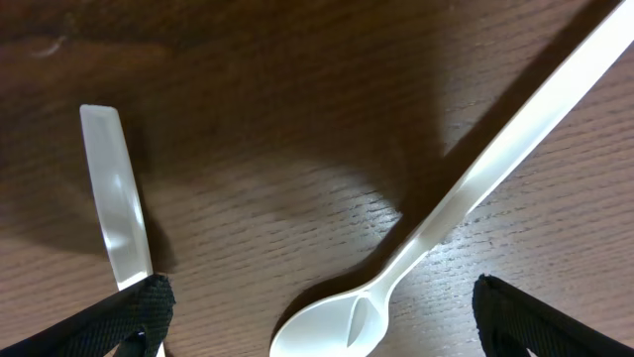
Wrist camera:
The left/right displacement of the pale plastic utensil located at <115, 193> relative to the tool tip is 2 inches left.
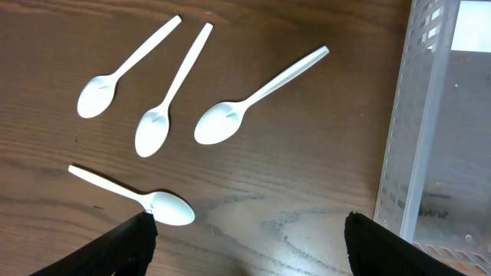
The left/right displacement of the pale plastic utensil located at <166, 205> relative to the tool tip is 4 inches left.
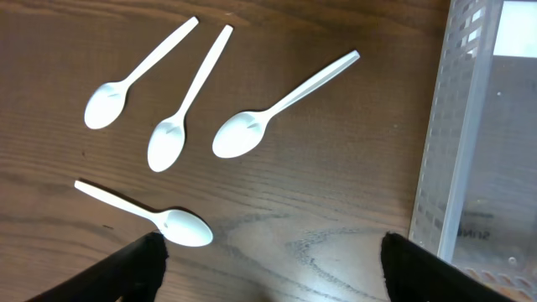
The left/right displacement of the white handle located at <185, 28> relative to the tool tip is 3 inches left.
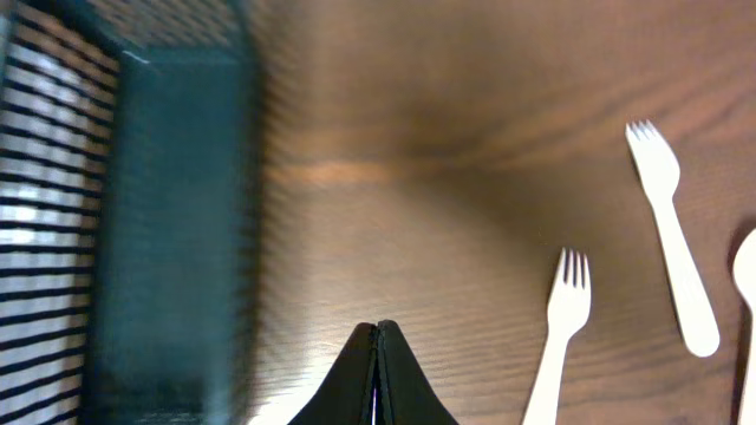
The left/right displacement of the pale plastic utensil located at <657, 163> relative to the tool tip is 8 inches right.
